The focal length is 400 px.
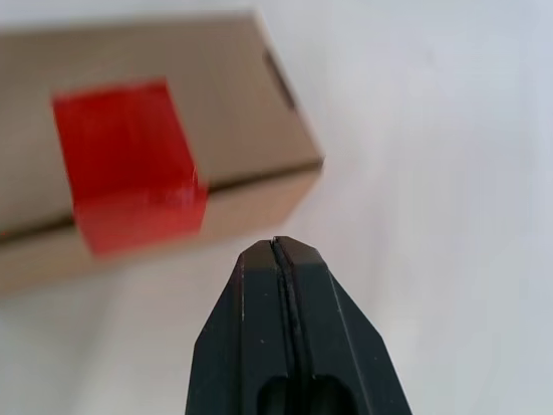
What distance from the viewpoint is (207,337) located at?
0.062 metres

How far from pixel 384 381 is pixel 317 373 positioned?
0.010 m

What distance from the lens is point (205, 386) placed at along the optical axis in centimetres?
5.5

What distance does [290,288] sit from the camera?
0.069 metres

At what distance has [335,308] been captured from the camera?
65mm

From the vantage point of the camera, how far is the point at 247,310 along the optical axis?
0.064 m

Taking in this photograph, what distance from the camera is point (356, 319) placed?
0.065m

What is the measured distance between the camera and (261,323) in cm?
6.2

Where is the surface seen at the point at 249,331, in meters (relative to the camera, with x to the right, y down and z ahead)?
(-0.004, 0.019, 0.061)

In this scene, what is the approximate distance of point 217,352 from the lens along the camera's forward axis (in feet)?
0.195

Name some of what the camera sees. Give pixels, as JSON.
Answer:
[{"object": "red tape", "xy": [126, 165]}]

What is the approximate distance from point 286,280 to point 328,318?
0.011 m

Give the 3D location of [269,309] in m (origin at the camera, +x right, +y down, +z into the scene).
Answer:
(-0.001, 0.017, 0.065)
